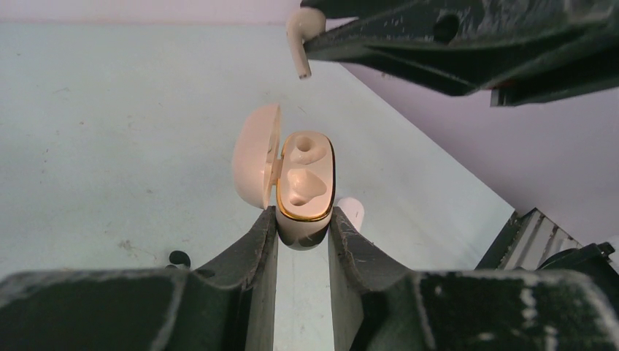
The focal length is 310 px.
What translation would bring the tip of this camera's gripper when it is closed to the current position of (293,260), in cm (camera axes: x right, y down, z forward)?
(-1.8, 8.0, 21.4)

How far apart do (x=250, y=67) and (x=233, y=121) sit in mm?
180

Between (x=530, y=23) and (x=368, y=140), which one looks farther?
(x=368, y=140)

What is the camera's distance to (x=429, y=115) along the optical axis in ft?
2.358

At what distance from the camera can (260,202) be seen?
0.357ft

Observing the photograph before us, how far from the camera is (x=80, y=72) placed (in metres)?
0.451

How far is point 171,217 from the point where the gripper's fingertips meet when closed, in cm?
25.2

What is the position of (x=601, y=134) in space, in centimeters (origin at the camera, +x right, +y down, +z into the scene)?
(49.0, -7.0, 52.7)

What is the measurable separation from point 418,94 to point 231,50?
42.4 cm

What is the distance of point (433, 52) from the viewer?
0.110 metres

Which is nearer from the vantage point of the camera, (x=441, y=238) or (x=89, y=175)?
(x=89, y=175)

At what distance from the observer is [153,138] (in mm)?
414

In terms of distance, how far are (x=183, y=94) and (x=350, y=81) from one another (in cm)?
39.6

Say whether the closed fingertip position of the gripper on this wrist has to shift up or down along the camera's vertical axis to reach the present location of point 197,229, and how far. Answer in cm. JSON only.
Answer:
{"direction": "down", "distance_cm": 4.2}

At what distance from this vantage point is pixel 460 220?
528 mm

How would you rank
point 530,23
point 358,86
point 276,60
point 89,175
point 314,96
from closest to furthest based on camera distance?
point 530,23 < point 89,175 < point 314,96 < point 276,60 < point 358,86

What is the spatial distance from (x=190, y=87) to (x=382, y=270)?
51.7 cm

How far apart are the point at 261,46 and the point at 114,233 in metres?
0.532

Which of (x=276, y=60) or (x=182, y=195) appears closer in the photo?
(x=182, y=195)

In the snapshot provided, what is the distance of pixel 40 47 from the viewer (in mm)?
456

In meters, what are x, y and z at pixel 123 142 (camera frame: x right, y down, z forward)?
(-0.238, -0.043, 0.394)

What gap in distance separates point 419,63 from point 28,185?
1.266 feet

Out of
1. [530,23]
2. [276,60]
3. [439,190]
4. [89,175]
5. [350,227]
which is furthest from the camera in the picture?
[276,60]

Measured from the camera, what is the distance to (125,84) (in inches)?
18.36

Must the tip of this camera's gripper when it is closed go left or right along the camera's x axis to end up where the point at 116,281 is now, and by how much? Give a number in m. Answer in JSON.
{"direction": "left", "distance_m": 0.019}

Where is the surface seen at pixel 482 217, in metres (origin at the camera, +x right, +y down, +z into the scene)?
(0.306, 0.074, 0.558)

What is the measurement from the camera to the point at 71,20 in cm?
52.1
